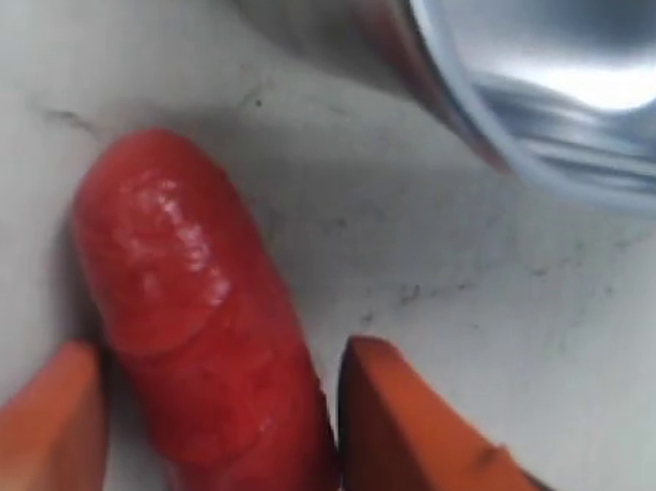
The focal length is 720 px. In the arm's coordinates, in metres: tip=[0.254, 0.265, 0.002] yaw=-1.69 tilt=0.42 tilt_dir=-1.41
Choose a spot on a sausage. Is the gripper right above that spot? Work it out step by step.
Sausage: pixel (206, 346)
Where the gripper would land: (229, 390)
Error right in the image ~ -0.010 m
Error up in the image ~ 0.017 m
Image right, in the arm's axes = (cos(yaw), sin(yaw)) = (cos(-1.69), sin(-1.69)) = (-0.119, -0.993)
Image up, in the arm's axes = (-sin(yaw), cos(yaw)) = (0.993, -0.119)
Move = error right * image right + error up * image up = -0.010 * (-0.119, -0.993) + 0.017 * (0.993, -0.119) = (0.018, 0.008) m
New position = tip + move = (0.254, 0.265) + (0.018, 0.008) = (0.272, 0.273) m
Length of the move = sqrt(0.018**2 + 0.008**2) = 0.01970 m
Lined up (within 0.02 m)? 0.01970 < 0.02, so yes
